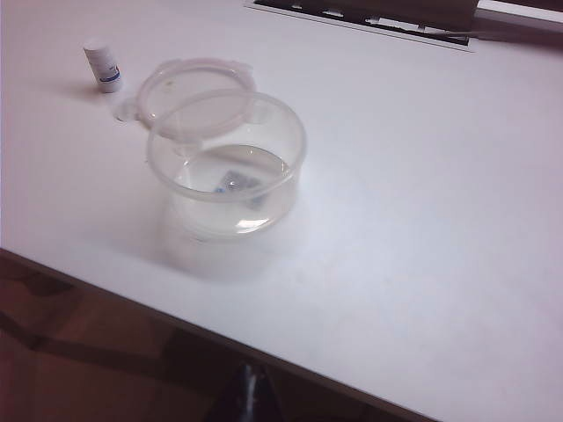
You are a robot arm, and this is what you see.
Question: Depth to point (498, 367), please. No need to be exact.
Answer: 33 centimetres

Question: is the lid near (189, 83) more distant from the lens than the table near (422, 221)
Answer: Yes

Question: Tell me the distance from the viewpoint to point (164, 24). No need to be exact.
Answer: 67 centimetres

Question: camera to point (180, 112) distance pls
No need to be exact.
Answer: 41 centimetres

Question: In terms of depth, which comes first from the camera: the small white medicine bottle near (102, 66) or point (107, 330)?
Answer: The small white medicine bottle near (102, 66)

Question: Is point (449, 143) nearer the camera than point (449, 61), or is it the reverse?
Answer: Point (449, 143)

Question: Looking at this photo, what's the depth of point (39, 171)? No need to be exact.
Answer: 47 centimetres

